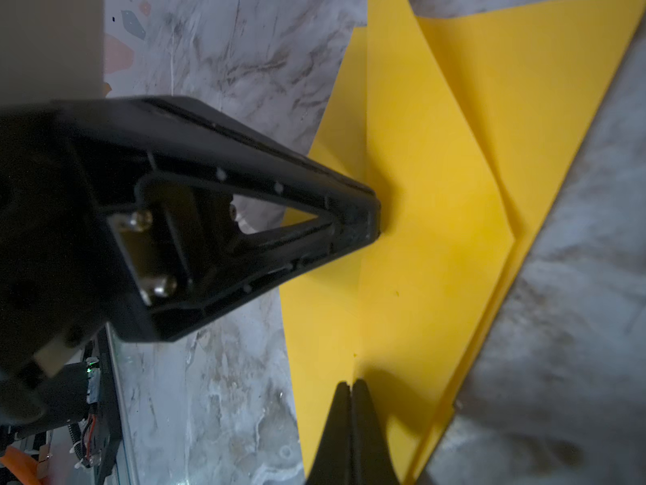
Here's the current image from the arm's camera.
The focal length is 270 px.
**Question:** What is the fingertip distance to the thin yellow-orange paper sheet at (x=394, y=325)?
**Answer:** 2.9 cm

